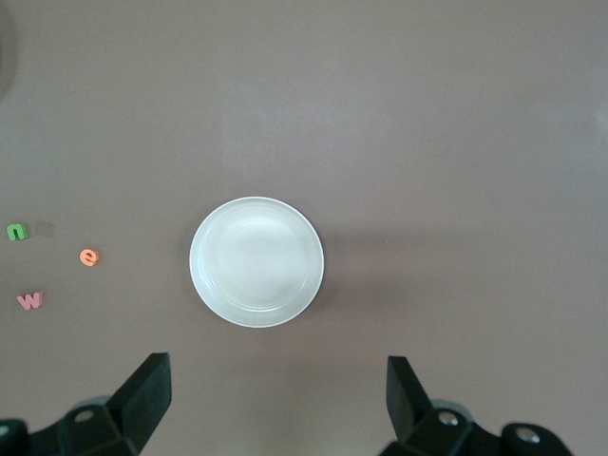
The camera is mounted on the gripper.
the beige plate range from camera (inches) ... 22.1
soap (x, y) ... No soap in this image
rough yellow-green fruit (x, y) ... Not in the image
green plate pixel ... Not in this picture
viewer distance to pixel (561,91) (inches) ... 20.4
